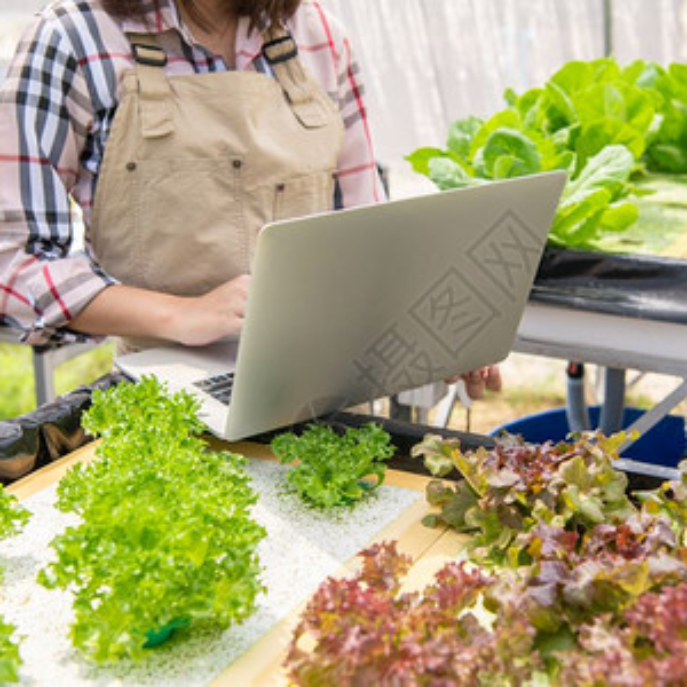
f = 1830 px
**What distance separates the spot at 250,108 from the camera (m)? Roughly is fine.**
The camera is 2.1 m from the spot at 250,108.

**Say the depth of the beige apron located at 209,168. Use m. Roughly is fine.**
Maybe 2.1 m.

**how far is it the leafy vegetable located at 154,527 to the beige apron located at 209,168
Use m. Roughly is fine.**
Roughly 0.7 m.

